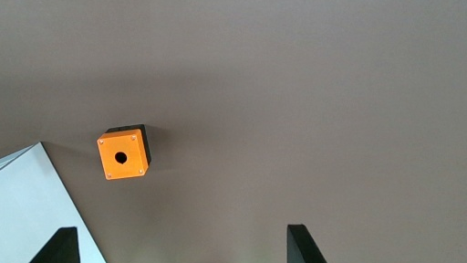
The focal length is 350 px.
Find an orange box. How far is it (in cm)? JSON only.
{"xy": [124, 150], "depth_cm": 61.5}
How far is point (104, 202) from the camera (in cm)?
71.4
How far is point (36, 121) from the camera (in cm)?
68.0
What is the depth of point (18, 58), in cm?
65.3
